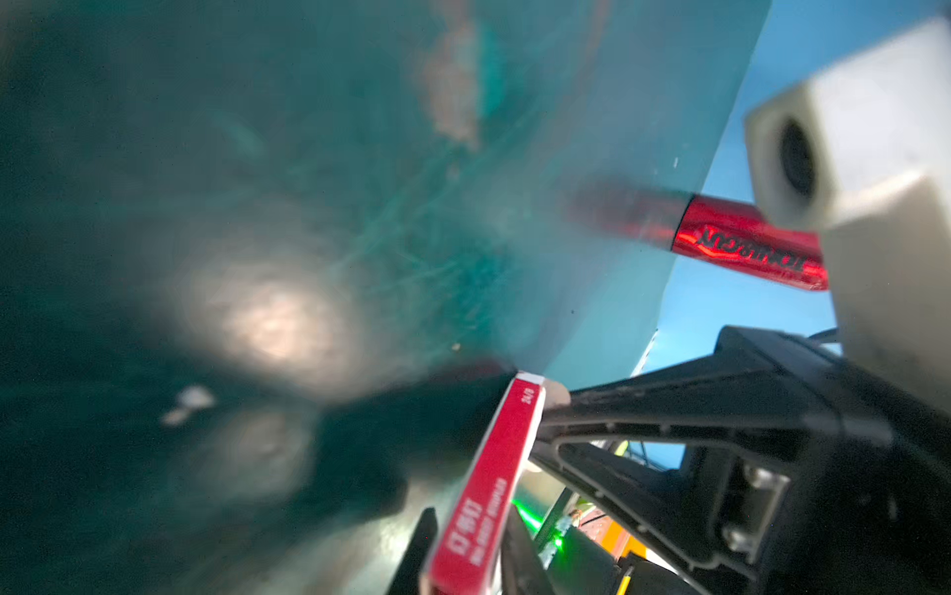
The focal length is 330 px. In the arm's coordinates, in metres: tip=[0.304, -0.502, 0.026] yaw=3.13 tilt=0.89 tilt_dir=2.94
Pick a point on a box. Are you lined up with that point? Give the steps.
Box: at (483, 479)
Spot straight below the gripper: (434, 495)
Gap right in the image ≈ 0.001 m
Gap up in the image ≈ 0.024 m
Image right, in the arm's axes = (cos(yaw), sin(yaw)) = (cos(3.13), sin(3.13)) = (-1.000, 0.012)
Image up, in the arm's axes = (-sin(yaw), cos(yaw)) = (-0.012, -1.000)
Move = gap right · image right + gap up · image up = 0.001 · (-1.000, 0.012) + 0.024 · (-0.012, -1.000) = (-0.001, -0.024) m
New position = tip + move = (0.304, -0.502) + (-0.001, -0.024) = (0.303, -0.526) m
Distance to move = √((-0.001)² + (-0.024)²) = 0.024 m
Lined up (within 0.02 m)? 0.024 ≥ 0.02, so no
